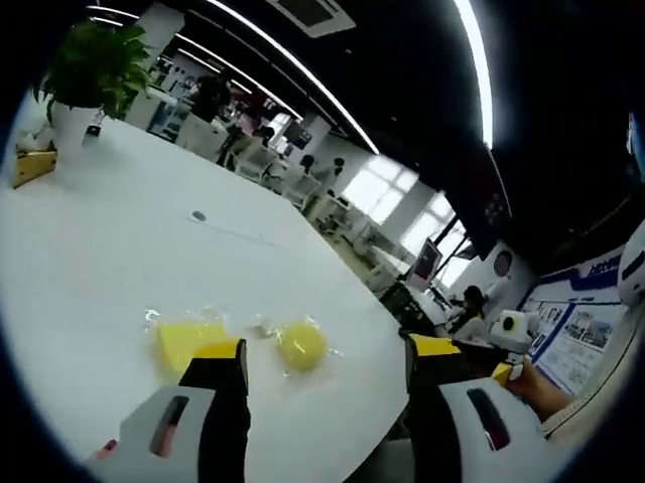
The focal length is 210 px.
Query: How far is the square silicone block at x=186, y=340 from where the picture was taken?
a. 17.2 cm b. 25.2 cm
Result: a
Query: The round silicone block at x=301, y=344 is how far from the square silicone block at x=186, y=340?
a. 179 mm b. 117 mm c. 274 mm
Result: a
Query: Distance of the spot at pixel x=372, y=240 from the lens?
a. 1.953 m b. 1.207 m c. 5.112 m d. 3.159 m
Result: c
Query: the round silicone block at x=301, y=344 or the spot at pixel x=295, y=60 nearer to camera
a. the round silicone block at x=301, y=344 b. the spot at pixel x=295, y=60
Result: a
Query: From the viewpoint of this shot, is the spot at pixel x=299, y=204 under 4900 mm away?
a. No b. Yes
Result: b
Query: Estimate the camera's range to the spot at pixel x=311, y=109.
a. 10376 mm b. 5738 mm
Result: b
